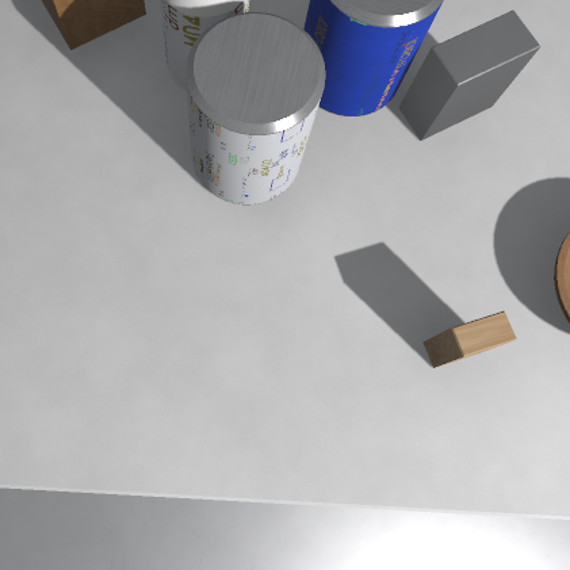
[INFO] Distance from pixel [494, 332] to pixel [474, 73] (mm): 150mm
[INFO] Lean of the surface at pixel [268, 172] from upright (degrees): 0°
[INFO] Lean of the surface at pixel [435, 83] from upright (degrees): 0°
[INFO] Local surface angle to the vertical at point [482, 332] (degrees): 90°
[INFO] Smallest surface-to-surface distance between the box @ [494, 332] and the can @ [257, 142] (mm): 130mm
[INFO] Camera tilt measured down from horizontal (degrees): 75°
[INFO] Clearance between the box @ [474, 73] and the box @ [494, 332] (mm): 130mm
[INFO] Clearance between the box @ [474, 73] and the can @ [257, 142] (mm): 76mm
